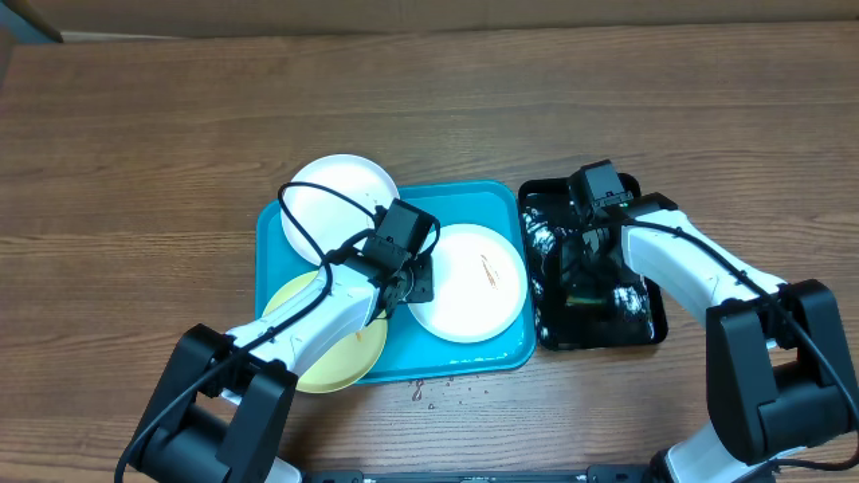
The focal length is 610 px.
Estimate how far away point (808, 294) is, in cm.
46.5
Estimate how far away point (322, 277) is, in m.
0.60
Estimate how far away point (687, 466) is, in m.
0.64
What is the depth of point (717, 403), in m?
0.50
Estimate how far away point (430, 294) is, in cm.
81.2
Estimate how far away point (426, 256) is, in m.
0.81
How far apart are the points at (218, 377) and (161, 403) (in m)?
0.05
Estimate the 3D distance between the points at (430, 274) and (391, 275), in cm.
17.9
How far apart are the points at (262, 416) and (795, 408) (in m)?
0.39
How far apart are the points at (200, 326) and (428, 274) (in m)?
0.39
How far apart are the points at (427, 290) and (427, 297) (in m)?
0.009
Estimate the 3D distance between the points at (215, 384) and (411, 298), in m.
0.36
